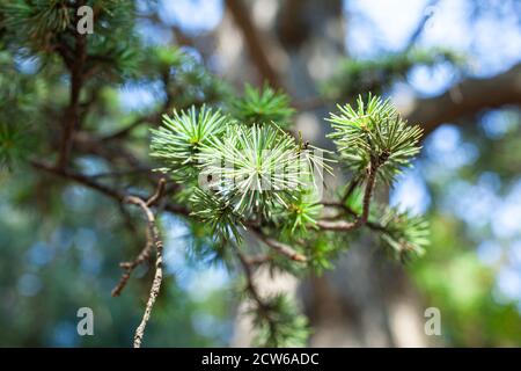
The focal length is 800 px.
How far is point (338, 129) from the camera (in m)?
0.42
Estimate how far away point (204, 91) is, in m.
0.61
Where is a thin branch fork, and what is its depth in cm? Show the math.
Location: (159, 256)
Endpoints: (139, 347), (161, 179)
Size in pixels = √((161 - 139)² + (347 - 179)²) = 169 px
Actual size ≈ 9.6 cm
Distance = focal length × actual size / size in pixels = 800 × 9.6 / 169 = 45.4 cm
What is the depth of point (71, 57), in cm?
52.8
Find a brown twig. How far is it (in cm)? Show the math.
Location: (365, 206)
Endpoints: (338, 230), (380, 164)
Size in pixels = √((380 - 338)² + (230 - 164)²) = 78 px
Actual size ≈ 4.7 cm
Distance = focal length × actual size / size in pixels = 800 × 4.7 / 78 = 48.2 cm
